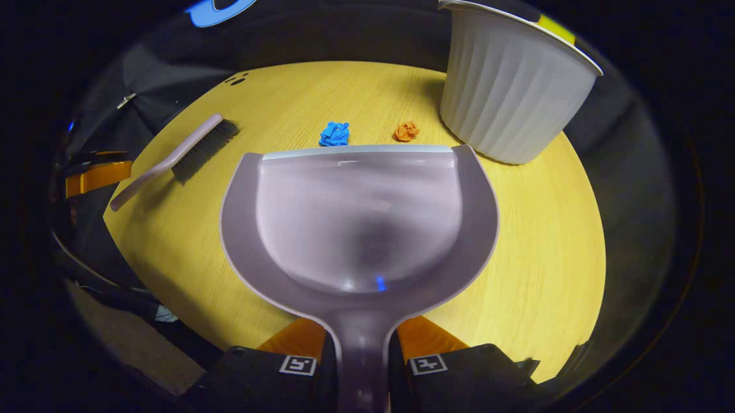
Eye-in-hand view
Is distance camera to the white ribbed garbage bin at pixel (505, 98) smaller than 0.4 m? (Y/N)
Y
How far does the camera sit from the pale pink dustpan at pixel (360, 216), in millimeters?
173 mm
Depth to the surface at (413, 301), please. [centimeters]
12.2 cm
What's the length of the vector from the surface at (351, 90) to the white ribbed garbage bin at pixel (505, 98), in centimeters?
29.2 cm
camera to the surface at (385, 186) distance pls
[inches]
6.9 in
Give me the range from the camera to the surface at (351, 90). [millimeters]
353 mm
